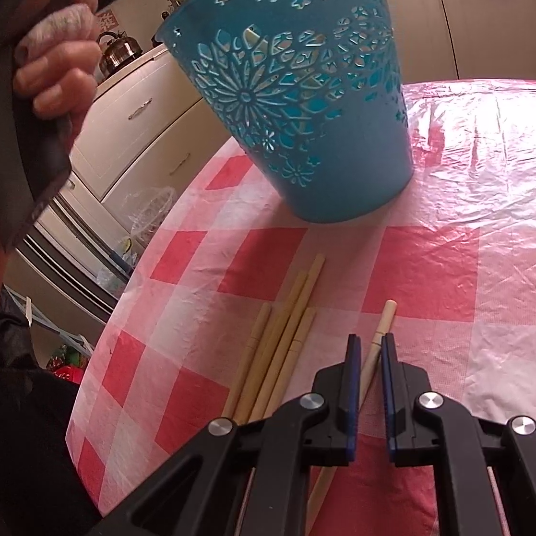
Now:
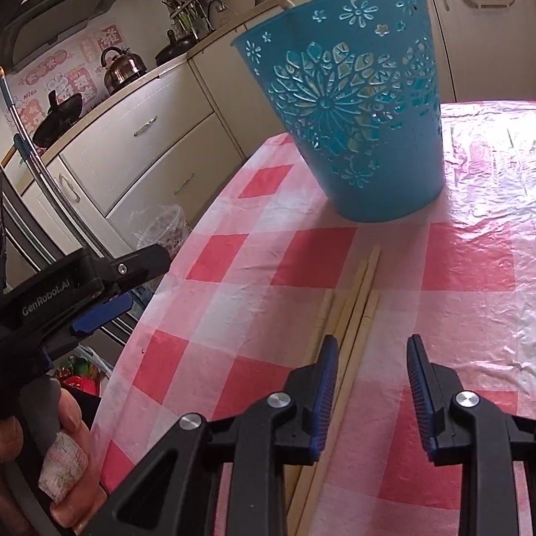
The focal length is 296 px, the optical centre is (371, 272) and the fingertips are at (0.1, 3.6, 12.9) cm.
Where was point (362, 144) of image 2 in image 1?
[294, 139]
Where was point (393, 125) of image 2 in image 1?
[330, 113]
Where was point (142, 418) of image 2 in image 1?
[108, 419]
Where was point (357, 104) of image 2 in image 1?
[281, 94]
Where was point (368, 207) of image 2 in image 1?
[318, 205]
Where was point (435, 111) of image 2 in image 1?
[391, 92]
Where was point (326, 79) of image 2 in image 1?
[241, 69]
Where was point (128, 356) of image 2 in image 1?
[98, 355]
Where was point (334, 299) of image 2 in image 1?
[270, 314]
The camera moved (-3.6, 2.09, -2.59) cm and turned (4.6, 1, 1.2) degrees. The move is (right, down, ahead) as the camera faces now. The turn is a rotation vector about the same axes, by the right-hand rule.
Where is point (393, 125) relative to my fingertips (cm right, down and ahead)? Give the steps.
Match in image 1: (330, 113)
Lens distortion: too large to triangulate
Depth ≈ 15.6 cm
Right of the camera ≈ 1.3 cm
Down from the camera ≈ -8.5 cm
Offset = (right, down, depth) - fingertips = (1.3, -8.5, 15.6) - (0.1, 3.6, 12.9) = (1.2, -12.1, 2.7) cm
Between the fingers? no
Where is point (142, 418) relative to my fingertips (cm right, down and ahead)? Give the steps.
Match in image 1: (108, 419)
Lens distortion: too large to triangulate
Depth ≈ 15.1 cm
Right of the camera ≈ -17.3 cm
Down from the camera ≈ 11.0 cm
Offset = (right, down, depth) - fingertips = (-17.3, 11.0, 15.1) - (0.1, 3.6, 12.9) = (-17.4, 7.4, 2.2) cm
Between the fingers? no
